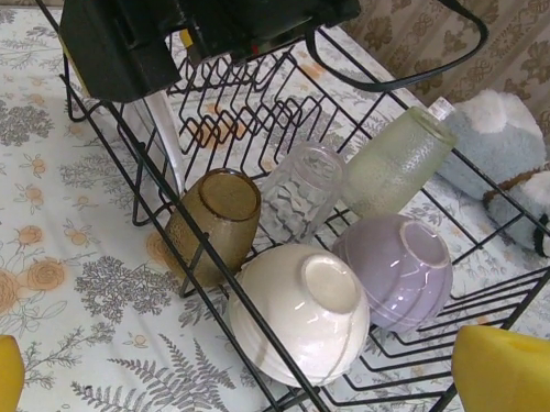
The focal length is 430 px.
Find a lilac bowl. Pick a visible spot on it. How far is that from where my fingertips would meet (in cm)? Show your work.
Where the fingertips would meet: at (234, 351), depth ≈ 9.4 cm
Lilac bowl: at (396, 255), depth ≈ 36.5 cm
Forward = object depth − fingertip depth = 36.5 − 9.4 = 27.1 cm
Right of the fingertips ≈ 14.4 cm
Down from the fingertips ≈ 1.7 cm
Total distance = √(forward² + right² + down²) = √(27.1² + 14.4² + 1.7²) = 30.7 cm
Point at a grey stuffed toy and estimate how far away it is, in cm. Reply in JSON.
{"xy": [499, 134], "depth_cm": 56.6}
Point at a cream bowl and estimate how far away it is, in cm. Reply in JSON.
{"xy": [308, 296], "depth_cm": 30.1}
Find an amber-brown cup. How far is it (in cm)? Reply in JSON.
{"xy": [223, 202], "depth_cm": 30.9}
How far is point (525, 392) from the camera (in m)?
0.071
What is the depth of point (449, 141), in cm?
42.1
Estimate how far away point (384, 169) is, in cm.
43.6
